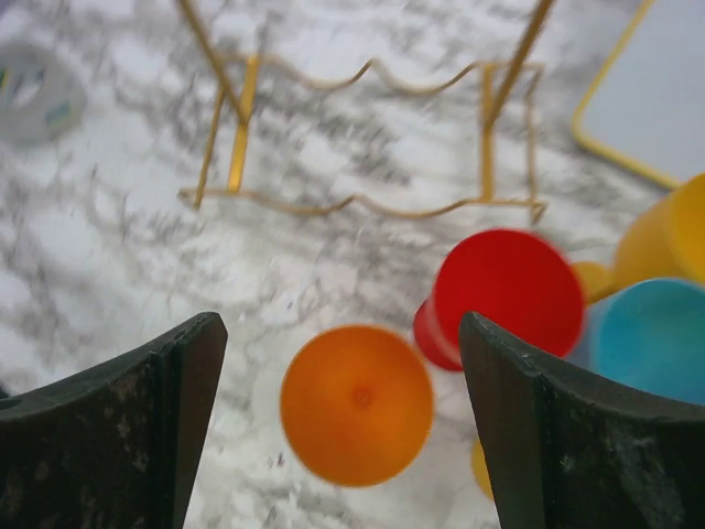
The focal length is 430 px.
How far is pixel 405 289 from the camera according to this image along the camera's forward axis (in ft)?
1.353

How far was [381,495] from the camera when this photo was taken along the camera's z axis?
364mm

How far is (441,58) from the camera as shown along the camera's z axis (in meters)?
0.484

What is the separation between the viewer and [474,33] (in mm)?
492

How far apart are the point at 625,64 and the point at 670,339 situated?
0.871 ft

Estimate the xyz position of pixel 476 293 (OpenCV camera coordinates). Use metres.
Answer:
(0.075, 0.016, 0.270)

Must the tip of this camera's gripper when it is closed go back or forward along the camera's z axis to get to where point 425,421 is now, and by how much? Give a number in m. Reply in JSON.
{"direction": "forward", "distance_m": 0.073}

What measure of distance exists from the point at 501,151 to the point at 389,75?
5.95 inches

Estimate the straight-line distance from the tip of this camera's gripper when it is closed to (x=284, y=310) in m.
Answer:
0.271

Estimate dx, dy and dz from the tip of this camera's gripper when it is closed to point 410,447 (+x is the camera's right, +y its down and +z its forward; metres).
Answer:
(0.034, 0.072, 0.070)

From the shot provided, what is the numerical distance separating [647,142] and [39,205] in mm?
616

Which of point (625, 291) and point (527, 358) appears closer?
point (527, 358)

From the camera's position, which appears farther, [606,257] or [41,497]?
[606,257]

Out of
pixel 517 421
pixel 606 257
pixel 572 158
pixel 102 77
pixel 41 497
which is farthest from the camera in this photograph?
pixel 102 77

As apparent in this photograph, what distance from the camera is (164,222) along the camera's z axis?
1.452 feet

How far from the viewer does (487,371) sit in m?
0.116

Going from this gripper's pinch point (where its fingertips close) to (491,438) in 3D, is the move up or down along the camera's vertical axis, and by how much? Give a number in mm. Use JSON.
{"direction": "down", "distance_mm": 25}

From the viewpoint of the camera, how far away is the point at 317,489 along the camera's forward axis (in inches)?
14.47

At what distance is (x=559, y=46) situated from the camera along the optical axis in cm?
48.2

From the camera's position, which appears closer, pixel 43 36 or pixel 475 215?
pixel 475 215

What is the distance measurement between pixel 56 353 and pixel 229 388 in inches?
6.90

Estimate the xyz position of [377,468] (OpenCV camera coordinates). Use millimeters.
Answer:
(11, 102, 217)

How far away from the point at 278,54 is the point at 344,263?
26.4 centimetres

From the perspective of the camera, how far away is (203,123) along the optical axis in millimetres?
473

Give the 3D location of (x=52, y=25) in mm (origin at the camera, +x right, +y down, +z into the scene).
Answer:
(-371, -295, 521)

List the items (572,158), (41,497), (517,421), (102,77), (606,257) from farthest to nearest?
(102,77) > (572,158) > (606,257) > (517,421) > (41,497)

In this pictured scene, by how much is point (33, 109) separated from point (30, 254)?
151mm
